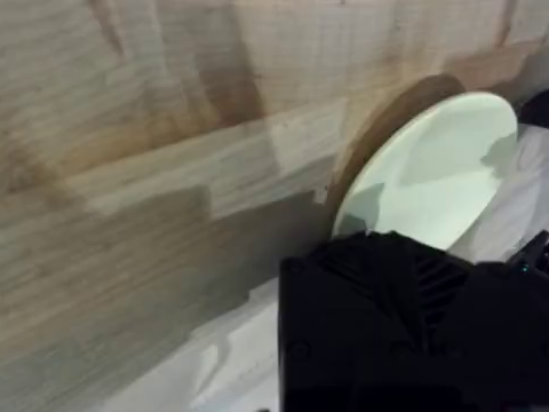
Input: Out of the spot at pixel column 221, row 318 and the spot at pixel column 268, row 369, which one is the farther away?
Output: spot at pixel column 268, row 369
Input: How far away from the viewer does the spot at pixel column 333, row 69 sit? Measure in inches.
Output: 5.8
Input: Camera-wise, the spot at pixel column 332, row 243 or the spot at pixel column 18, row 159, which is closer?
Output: spot at pixel column 18, row 159
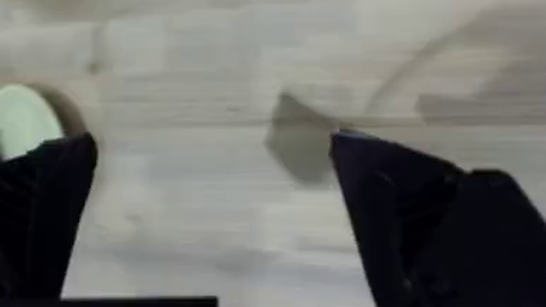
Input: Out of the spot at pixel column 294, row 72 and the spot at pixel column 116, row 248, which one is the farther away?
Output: spot at pixel column 116, row 248
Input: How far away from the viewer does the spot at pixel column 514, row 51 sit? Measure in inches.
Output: 13.2
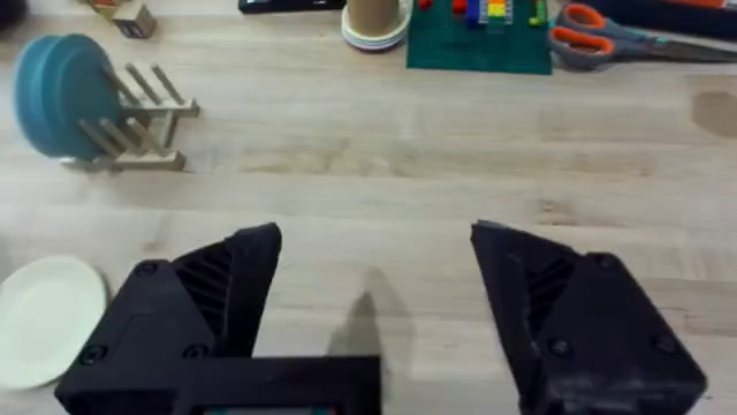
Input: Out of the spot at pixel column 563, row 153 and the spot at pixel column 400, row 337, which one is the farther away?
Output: spot at pixel column 563, row 153
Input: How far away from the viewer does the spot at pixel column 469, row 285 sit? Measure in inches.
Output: 14.6
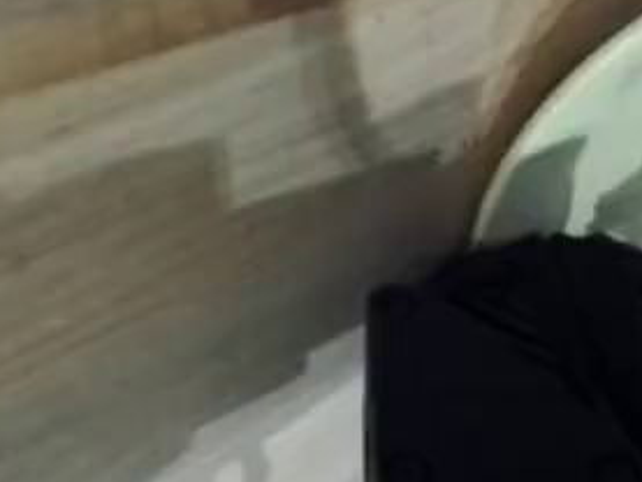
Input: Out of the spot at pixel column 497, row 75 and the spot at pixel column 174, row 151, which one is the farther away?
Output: spot at pixel column 497, row 75
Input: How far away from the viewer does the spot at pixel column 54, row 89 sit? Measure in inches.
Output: 4.4
